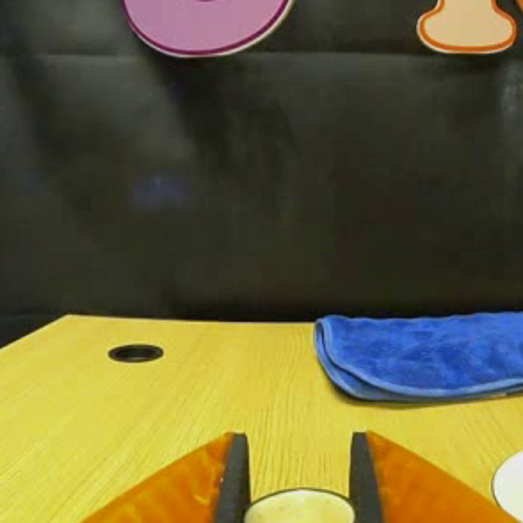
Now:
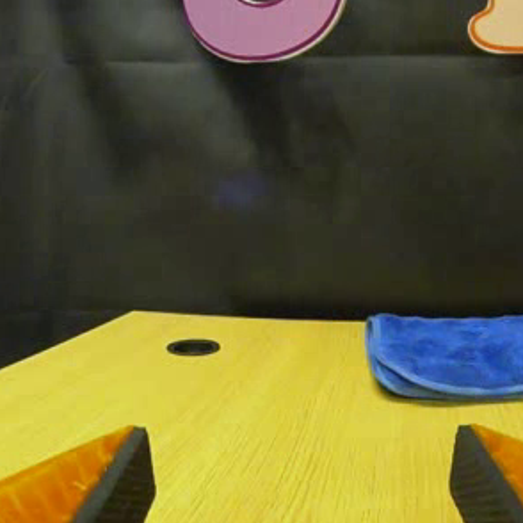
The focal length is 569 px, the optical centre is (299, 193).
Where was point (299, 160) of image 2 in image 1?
[239, 158]
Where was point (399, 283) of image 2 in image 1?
[339, 284]
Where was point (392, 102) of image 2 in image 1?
[335, 100]
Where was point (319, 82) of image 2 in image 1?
[260, 78]
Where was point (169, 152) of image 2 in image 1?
[104, 148]
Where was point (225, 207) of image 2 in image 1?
[161, 206]
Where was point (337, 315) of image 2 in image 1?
[279, 317]
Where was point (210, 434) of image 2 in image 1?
[171, 447]
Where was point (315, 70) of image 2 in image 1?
[257, 66]
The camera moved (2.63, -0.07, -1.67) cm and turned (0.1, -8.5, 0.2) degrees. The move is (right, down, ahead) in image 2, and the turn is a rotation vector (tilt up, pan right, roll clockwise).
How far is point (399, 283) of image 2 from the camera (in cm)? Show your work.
Same point in image 1: (339, 284)
Lens distortion: too large to triangulate
Depth by eye: about 63.9 cm
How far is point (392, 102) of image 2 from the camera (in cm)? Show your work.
Same point in image 1: (335, 100)
Lens distortion: too large to triangulate
Depth by eye: about 62.0 cm
